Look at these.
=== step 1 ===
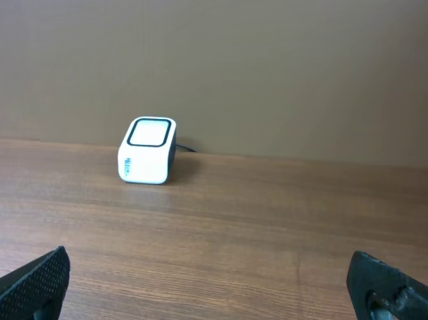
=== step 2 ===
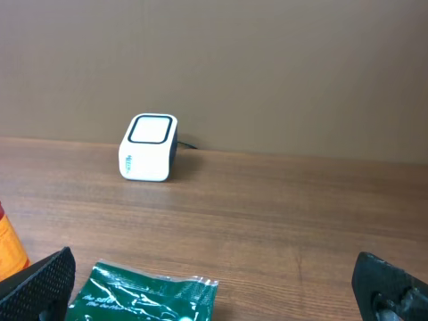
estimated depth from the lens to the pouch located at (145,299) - 27.1 centimetres.
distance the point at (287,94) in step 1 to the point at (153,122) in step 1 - 26.8 centimetres.
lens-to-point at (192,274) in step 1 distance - 33.0 centimetres.
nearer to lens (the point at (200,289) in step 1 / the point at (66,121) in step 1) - The point at (200,289) in step 1.
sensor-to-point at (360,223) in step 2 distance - 41.9 centimetres.
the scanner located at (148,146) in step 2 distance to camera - 49.8 centimetres.
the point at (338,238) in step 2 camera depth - 38.8 centimetres.
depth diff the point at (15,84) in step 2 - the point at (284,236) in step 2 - 23.9 centimetres.
